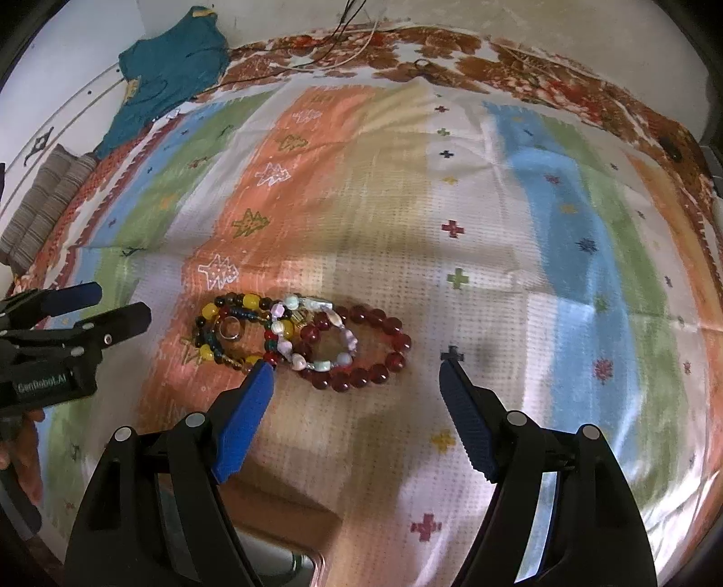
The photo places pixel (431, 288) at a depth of 195 millimeters.
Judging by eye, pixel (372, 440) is 157 millimeters from the camera.
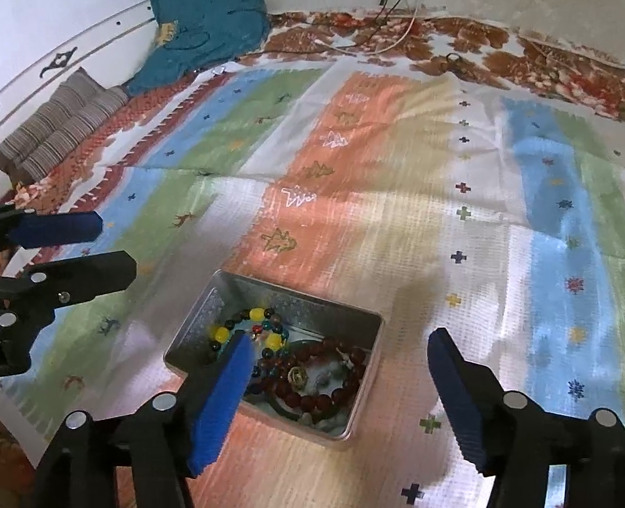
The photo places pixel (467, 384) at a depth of 78 millimeters.
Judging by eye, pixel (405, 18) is 754 millimeters from the camera.
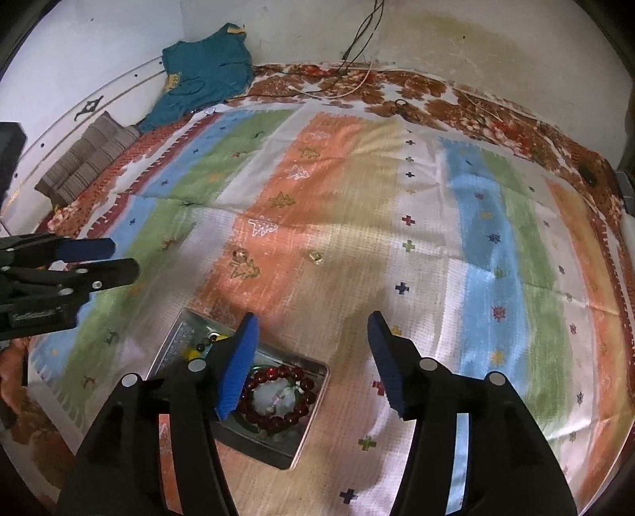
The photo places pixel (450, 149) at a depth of 446 millimeters.
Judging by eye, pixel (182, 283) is 274 millimeters from the camera.
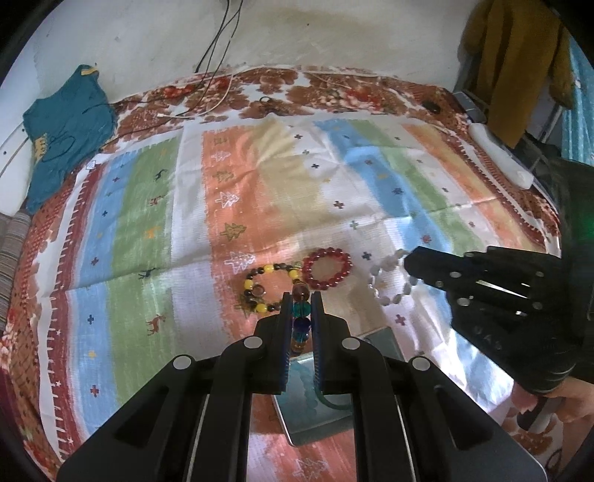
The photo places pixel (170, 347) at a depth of 234 millimeters.
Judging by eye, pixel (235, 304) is 285 millimeters from the camera.
